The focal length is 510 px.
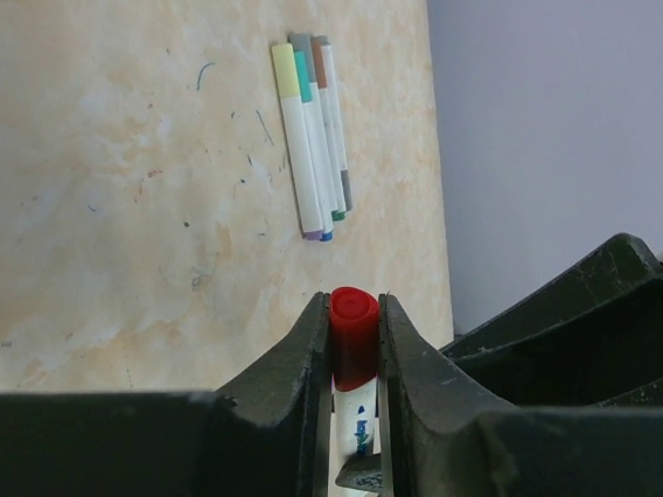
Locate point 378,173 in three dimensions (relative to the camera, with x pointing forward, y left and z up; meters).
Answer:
(0.451, -0.043, 0.068)

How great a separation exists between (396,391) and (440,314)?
57.2 cm

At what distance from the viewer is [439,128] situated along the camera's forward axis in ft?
2.243

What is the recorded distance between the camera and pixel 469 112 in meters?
0.659

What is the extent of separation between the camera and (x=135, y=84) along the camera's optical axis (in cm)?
21.2

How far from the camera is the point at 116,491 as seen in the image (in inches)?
1.23

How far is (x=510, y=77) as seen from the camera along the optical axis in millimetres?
623

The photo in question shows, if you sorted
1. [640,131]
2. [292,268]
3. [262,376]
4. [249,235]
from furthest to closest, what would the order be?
[640,131], [292,268], [249,235], [262,376]

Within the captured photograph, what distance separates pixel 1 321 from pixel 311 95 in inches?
8.47

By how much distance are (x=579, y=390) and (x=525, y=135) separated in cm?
52.8

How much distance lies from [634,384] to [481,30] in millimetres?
570

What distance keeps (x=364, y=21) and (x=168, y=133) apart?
0.849 ft

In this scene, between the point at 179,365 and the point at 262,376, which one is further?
the point at 179,365

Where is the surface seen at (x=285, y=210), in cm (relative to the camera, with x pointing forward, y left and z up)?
(31.5, 2.8, 2.4)

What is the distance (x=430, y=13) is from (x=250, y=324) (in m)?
0.529

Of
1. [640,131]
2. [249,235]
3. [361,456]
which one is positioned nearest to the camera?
[361,456]

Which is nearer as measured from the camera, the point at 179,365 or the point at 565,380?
the point at 565,380

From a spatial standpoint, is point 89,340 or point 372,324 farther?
point 89,340

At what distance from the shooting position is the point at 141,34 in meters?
0.214

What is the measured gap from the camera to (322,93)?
1.096 feet

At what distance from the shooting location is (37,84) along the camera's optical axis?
0.175 m

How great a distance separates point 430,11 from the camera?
641mm

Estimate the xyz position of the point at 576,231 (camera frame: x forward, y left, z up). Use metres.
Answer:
(0.644, -0.321, 0.022)
